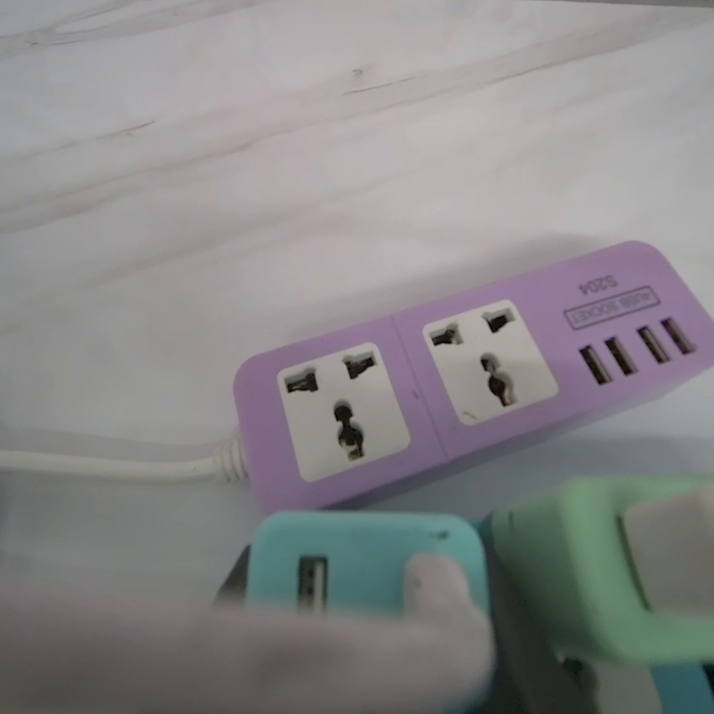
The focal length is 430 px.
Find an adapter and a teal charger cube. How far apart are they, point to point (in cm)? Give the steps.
Adapter: pixel (389, 399), depth ~ 11.9 cm
Teal charger cube: pixel (415, 535), depth ~ 7.0 cm
Offset across the image ~ 1.4 cm
Depth offset = 11.9 - 7.0 = 4.9 cm
Distance = sqrt(offset across the image**2 + depth offset**2) = sqrt(1.4**2 + 4.9**2) = 5.1 cm
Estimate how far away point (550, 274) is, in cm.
13.7
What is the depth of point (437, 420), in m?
0.117
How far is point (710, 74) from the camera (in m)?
0.231
